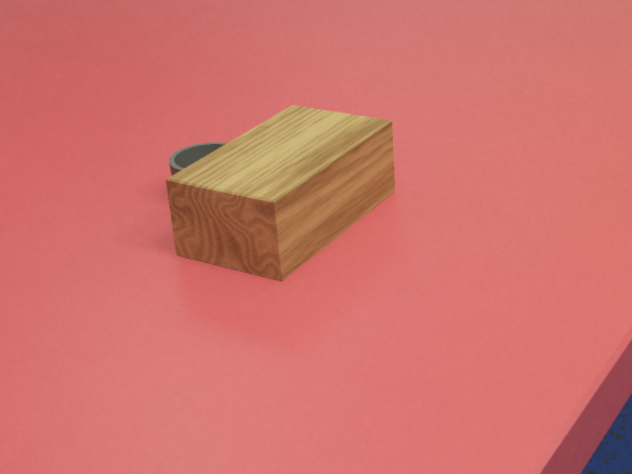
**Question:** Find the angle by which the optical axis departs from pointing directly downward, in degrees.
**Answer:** 64

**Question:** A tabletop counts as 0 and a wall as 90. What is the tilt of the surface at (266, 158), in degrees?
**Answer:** 0

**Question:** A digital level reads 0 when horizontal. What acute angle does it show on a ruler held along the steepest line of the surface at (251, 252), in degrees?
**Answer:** 90

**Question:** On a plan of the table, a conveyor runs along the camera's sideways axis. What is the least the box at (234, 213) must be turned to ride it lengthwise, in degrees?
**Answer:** 58

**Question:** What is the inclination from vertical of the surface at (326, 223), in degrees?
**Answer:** 0

